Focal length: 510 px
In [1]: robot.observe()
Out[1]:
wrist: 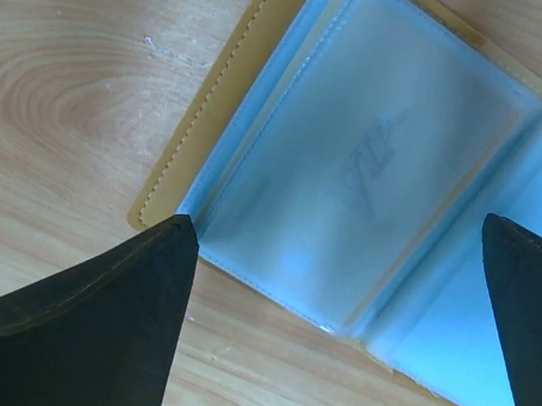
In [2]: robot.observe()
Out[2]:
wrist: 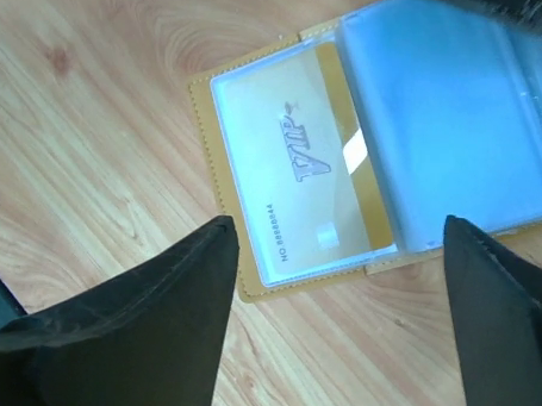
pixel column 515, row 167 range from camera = 17 cm.
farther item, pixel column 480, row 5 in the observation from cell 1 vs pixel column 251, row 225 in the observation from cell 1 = Pixel column 251, row 225 in the observation from cell 1.
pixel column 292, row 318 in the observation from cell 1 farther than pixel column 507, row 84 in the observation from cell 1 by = 4 cm.
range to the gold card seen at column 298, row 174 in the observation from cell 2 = 21 cm.
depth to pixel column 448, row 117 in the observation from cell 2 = 18 cm.
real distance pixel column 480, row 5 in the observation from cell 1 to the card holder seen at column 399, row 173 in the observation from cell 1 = 5 cm.
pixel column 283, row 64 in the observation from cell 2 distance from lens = 21 cm.
